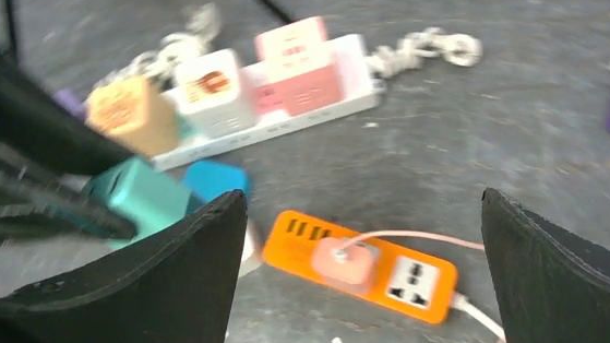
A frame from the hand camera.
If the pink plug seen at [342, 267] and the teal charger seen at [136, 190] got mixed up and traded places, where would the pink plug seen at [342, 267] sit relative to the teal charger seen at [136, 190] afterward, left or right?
Left.
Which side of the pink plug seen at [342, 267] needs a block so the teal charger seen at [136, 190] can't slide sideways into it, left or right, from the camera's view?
Left.
